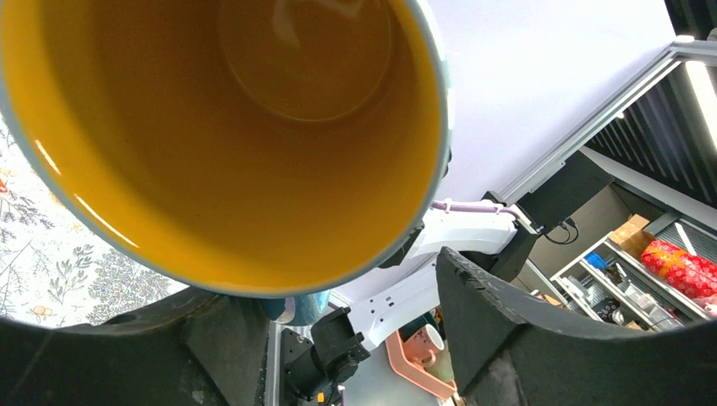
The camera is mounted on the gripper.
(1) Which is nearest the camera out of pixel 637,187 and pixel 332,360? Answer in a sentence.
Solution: In the comparison between pixel 637,187 and pixel 332,360, the closer to the camera is pixel 332,360.
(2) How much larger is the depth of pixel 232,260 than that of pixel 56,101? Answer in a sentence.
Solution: The range offset of pixel 232,260 beyond pixel 56,101 is 0.027 meters.
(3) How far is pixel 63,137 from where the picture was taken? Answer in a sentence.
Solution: In this image, the depth of pixel 63,137 is roughly 0.069 meters.
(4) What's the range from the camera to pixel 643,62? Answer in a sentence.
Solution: As far as I can tell, pixel 643,62 is 0.775 meters from the camera.
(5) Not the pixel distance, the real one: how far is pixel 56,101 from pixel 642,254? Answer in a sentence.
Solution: Measured point to point, pixel 56,101 and pixel 642,254 are 4.737 meters apart.
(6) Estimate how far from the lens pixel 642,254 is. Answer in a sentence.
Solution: In camera coordinates, pixel 642,254 has a depth of 3.719 meters.
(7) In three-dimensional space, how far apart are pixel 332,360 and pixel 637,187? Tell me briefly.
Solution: Straight-line distance, pixel 332,360 to pixel 637,187: 4.759 meters.
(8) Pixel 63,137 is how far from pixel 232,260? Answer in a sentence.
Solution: distance from pixel 232,260 to pixel 63,137 is roughly 0.045 meters
